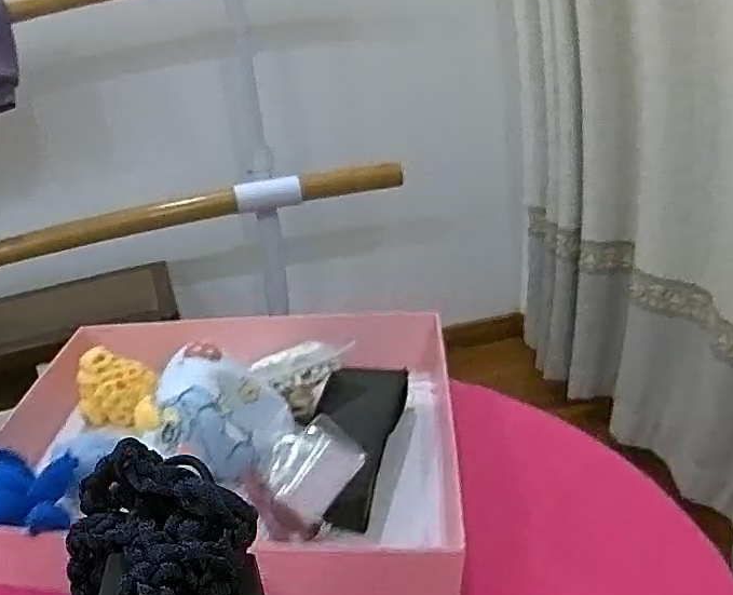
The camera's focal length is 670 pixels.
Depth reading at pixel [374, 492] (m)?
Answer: 0.37m
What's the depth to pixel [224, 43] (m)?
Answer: 1.49m
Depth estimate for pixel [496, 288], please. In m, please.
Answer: 2.08m
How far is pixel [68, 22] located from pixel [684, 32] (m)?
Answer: 1.30m
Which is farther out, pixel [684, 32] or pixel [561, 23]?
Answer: pixel [561, 23]
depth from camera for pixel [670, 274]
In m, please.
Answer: 1.32m
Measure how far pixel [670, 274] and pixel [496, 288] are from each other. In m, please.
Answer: 0.80m
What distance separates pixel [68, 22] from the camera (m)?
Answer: 1.33m
